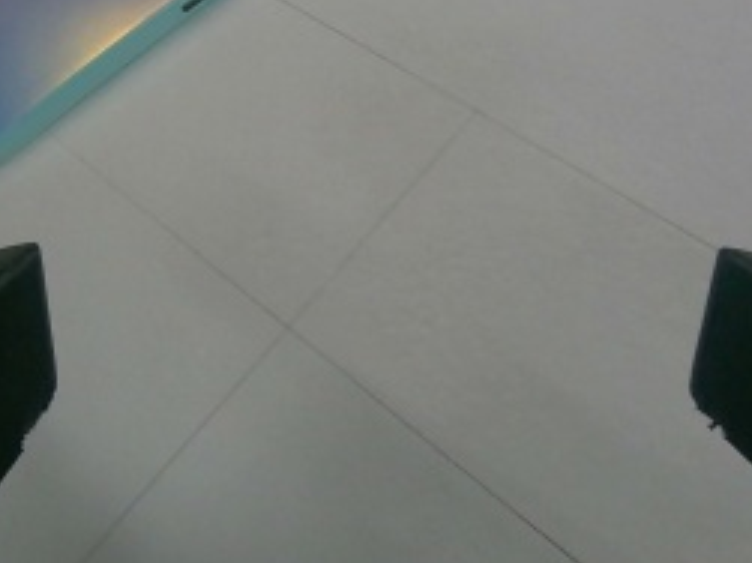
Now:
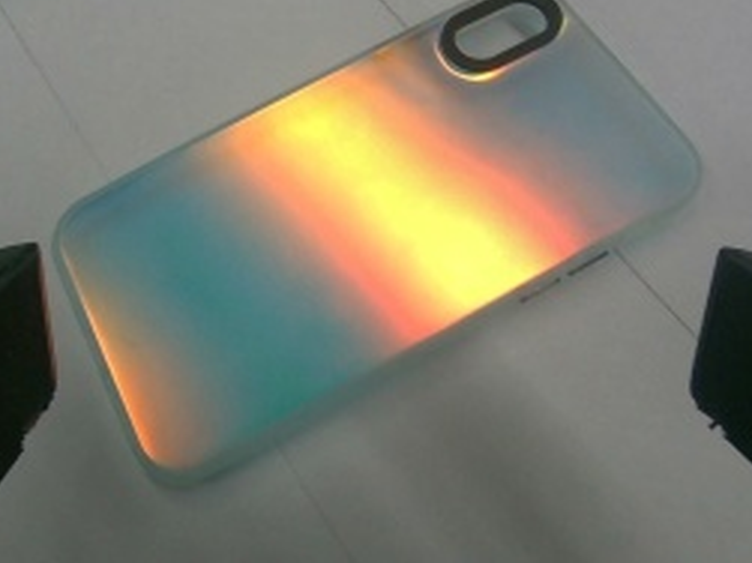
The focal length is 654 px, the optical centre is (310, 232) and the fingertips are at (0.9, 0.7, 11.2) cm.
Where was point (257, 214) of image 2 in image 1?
[12, 7]
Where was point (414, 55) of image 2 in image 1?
out of view
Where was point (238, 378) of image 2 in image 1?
[11, 91]
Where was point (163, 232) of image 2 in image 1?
out of view
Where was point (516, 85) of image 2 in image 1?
out of view
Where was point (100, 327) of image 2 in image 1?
out of view
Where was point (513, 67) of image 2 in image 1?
out of view
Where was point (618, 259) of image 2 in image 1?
out of view
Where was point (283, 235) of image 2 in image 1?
[29, 12]
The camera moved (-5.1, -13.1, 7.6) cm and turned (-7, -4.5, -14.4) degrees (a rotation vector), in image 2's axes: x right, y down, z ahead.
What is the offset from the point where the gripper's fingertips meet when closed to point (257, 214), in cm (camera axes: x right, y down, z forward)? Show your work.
Match in image 1: (12, 7)
Lens distortion: small
Without the rotation = (12, 7) rotated by (7, 4.5, 14.4) degrees = (133, -142)
Parallax in y = -142 - 214 = -356 px
Pixels from centre = -142 - 232 = -374 px
Depth = (focal length × move down - pixels from centre × move ahead) / parallax = (654 × (-13.1) - (-374) × 7.6) / (-356) = (-8567.4 - (-2842.4)) / (-356) = -5725 / (-356) = 16.1 cm
Right of the camera = (x - centre x) × depth / focal length = (257 - 310) × 16.1 / 654 = -1.3 cm
Down from the camera = (y - centre y) × depth / focal length = (214 - 232) × 16.1 / 654 = -0.4 cm
Offset = (right, down, depth) - fingertips = (-1.3, -0.4, 16.1) - (0.9, 0.7, 11.2) = (-2.2, -1.1, 4.9) cm
Would closing now pinch that exact spot? no
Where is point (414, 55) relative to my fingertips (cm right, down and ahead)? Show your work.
Match in image 1: out of view, so can't triangulate
Estimated depth ≈ 17.0 cm
Right of the camera = (x - centre x) × depth / focal length = (414 - 310) × 17.0 / 654 = 2.7 cm
Down from the camera = (y - centre y) × depth / focal length = (55 - 232) × 17.0 / 654 = -4.6 cm
Offset = (right, down, depth) - fingertips = (2.7, -4.6, 17.0) - (0.9, 0.7, 11.2) = (1.8, -5.3, 5.8) cm
Would closing now pinch that exact spot? no
